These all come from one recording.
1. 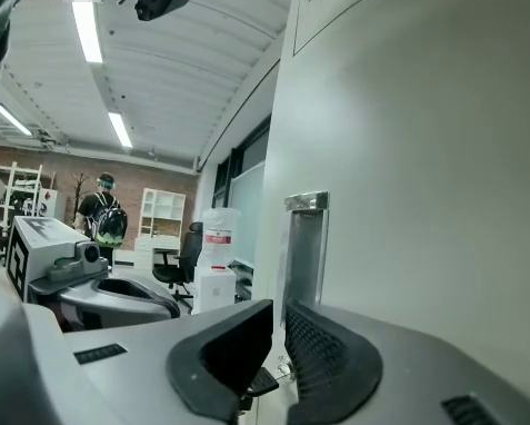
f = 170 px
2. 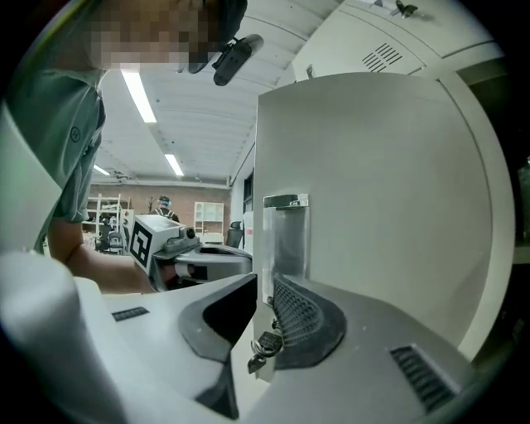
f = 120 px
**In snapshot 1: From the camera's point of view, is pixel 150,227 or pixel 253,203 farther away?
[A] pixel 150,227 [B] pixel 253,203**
A

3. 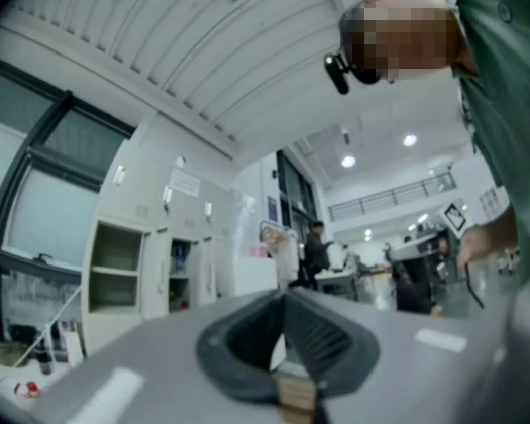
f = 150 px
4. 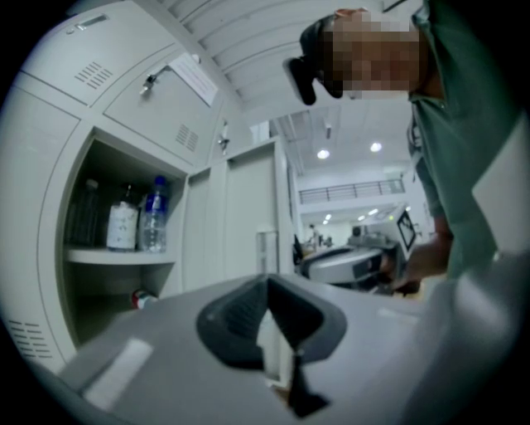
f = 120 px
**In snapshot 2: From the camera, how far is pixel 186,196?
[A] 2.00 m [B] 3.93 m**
B

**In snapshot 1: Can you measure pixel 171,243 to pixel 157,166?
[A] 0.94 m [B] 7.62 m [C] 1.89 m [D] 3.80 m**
C

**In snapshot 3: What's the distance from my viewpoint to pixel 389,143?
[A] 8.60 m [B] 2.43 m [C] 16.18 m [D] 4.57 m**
D

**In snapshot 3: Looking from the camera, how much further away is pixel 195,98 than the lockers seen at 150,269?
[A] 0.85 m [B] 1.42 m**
A

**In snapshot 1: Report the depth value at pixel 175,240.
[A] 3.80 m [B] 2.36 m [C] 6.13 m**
A

